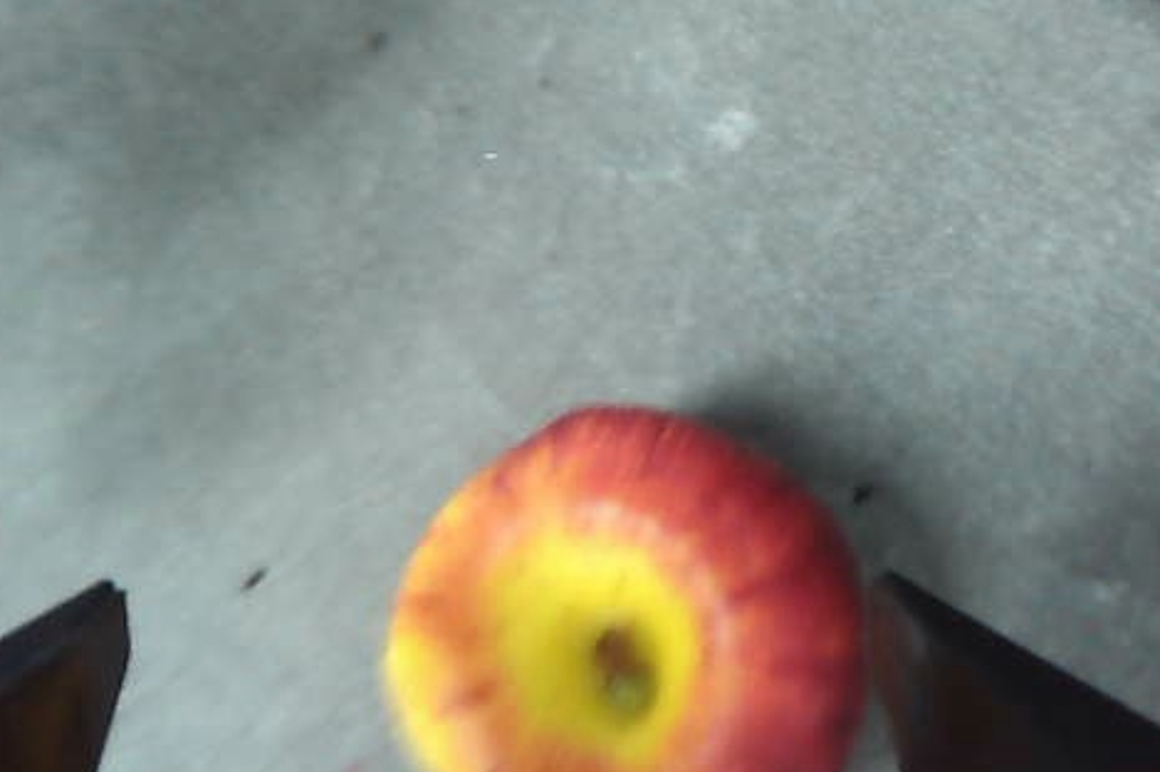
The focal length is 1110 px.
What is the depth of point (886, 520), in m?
0.204
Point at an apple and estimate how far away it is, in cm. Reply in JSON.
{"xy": [622, 656], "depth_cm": 15.3}
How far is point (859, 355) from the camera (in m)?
0.213
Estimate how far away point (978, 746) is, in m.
0.098
